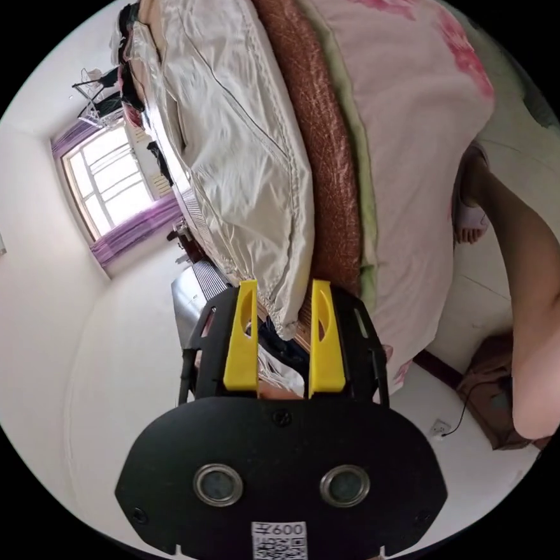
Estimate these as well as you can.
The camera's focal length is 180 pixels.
[request] Less than 6 inches between the lens and the surface at (344, 356)? (Y/N)
[reply] Y
[request] Less than 20 inches between the lens and the surface at (225, 192)? (Y/N)
[reply] Y
[request] Less than 50 inches between the lens and the surface at (195, 264)? (Y/N)
[reply] N
[request] Less than 34 inches between the lens and the surface at (239, 241)? (Y/N)
[reply] Y
[request] Less than 6 inches between the lens and the surface at (263, 265)? (Y/N)
[reply] N
[request] Less than 2 inches between the lens and the surface at (337, 344)? (Y/N)
[reply] N
